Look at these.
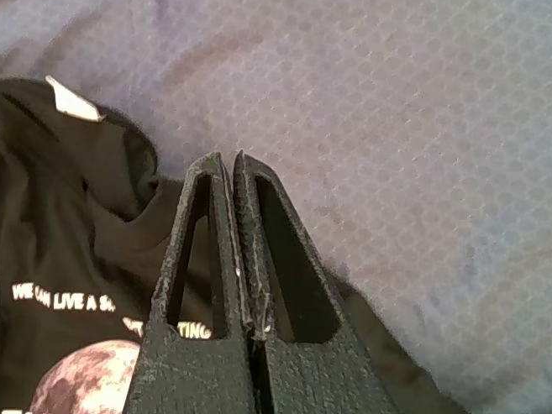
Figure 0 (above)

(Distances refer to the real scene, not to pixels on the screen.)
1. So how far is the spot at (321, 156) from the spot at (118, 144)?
About 10.5 cm.
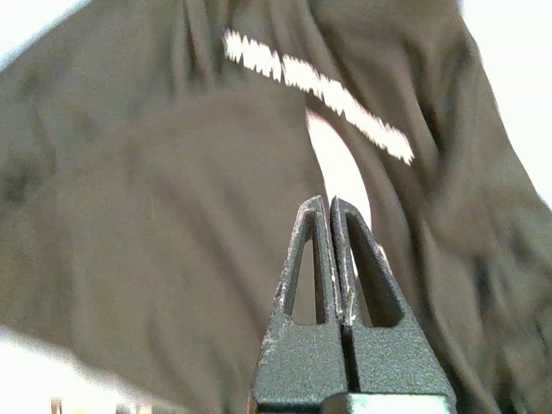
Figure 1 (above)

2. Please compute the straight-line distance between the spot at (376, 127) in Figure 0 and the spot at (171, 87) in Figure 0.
The distance is about 11.2 cm.
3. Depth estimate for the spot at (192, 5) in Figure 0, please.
Depth: 29.1 cm.
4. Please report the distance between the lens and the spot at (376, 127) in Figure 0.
About 28.4 cm from the camera.
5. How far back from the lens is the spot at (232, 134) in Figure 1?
The spot at (232, 134) in Figure 1 sits about 21.3 cm away.
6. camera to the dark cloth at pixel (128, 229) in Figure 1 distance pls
It's 21.2 cm away.
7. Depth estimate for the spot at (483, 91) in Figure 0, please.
That's 27.6 cm.
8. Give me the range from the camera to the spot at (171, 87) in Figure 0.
The spot at (171, 87) in Figure 0 sits about 29.6 cm away.
